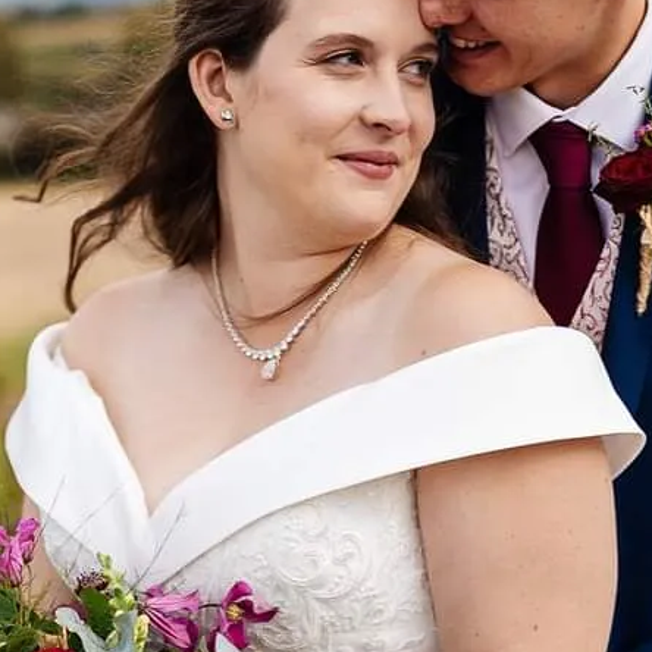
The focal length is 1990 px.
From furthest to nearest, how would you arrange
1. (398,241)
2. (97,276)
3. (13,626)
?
(97,276) > (398,241) > (13,626)

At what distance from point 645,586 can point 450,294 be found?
0.67 m

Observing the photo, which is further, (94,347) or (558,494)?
(94,347)

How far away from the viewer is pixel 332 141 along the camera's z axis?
9.11 ft

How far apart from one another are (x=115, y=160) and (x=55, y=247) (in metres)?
10.2

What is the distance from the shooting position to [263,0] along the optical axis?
2.86 m

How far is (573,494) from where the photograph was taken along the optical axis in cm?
263

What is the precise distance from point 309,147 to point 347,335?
10.8 inches

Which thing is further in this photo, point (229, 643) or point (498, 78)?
point (498, 78)

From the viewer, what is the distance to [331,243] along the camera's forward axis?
9.43ft

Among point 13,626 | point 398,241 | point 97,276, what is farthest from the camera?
point 97,276

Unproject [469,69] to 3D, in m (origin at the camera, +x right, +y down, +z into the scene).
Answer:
(0.21, -0.38, 2.97)

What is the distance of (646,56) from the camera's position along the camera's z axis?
3.13 metres

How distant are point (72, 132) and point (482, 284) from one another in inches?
38.9

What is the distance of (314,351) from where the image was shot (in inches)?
113

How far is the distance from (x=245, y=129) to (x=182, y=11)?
0.25 metres

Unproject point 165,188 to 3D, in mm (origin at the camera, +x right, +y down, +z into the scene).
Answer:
(-263, -224, 3275)

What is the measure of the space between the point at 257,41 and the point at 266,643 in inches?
33.7

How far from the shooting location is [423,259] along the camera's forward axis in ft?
9.43

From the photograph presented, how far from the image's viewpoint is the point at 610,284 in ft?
10.1

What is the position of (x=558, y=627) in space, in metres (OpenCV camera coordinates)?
(0.31, 0.40, 2.60)

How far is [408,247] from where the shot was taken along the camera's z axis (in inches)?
115

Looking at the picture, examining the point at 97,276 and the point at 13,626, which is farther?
the point at 97,276
